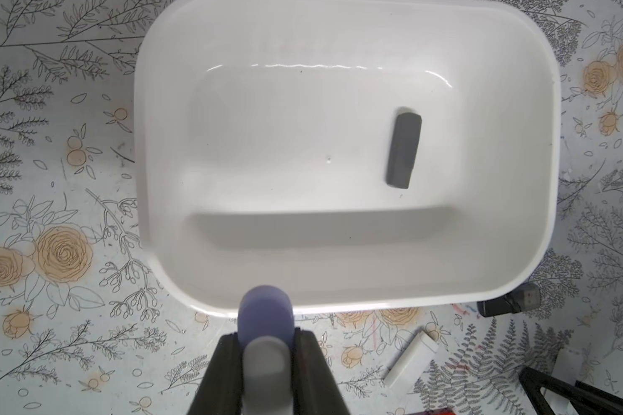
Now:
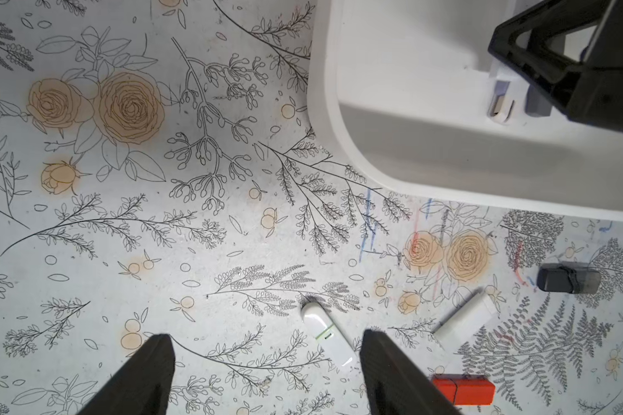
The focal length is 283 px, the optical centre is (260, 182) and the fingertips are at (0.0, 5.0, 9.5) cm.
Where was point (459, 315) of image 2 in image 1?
[403, 358]
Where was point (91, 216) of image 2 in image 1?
[49, 349]
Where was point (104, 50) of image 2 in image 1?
[33, 214]
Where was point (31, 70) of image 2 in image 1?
out of view
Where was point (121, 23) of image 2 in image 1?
[43, 190]
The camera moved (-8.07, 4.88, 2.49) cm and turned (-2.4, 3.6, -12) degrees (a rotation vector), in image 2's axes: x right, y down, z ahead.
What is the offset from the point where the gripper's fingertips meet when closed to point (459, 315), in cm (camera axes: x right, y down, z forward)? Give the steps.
Match in image 1: (403, 358)
Lens distortion: small
Corrected for the turn = (403, 358) rotated by (2.4, -3.6, 12) degrees = (342, 361)
Parallax in x = 342 - 459 = -117 px
Pixels from centre = 342 - 260 = 82 px
Depth = (focal length × move right - pixels from centre × move ahead) / parallax = (283 × (-8.07) - 82 × 2.49) / (-117) = (-2283.81 - 204.18) / (-117) = -2487.99 / (-117) = 21.3 cm
Right of the camera ≈ 15.0 cm
Down from the camera ≈ 9.3 cm
From the fingertips = (right, down, depth) - fingertips = (15.0, 9.3, 21.3) - (0.0, 5.0, 9.5) = (15.0, 4.3, 11.8) cm
If I closed now, would that point be between the fingertips? no
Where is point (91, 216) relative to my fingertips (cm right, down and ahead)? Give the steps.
Match in image 1: (49, 349)
Lens distortion: small
Corrected for the turn = (49, 349) rotated by (2.4, -3.6, 12) degrees = (-6, 292)
Parallax in x = -6 - 91 = -97 px
Pixels from centre = -6 - 260 = -266 px
Depth = (focal length × move right - pixels from centre × move ahead) / parallax = (283 × (-8.07) - (-266) × 2.49) / (-97) = (-2283.81 - (-662.34)) / (-97) = -1621.47 / (-97) = 16.7 cm
Right of the camera = (x - centre x) × depth / focal length = (91 - 260) × 16.7 / 283 = -10.0 cm
Down from the camera = (y - centre y) × depth / focal length = (216 - 182) × 16.7 / 283 = 2.0 cm
From the fingertips = (right, down, depth) - fingertips = (-10.0, 2.0, 16.7) - (0.0, 5.0, 9.5) = (-10.0, -3.0, 7.2) cm
If I closed now, would that point be between the fingertips? no
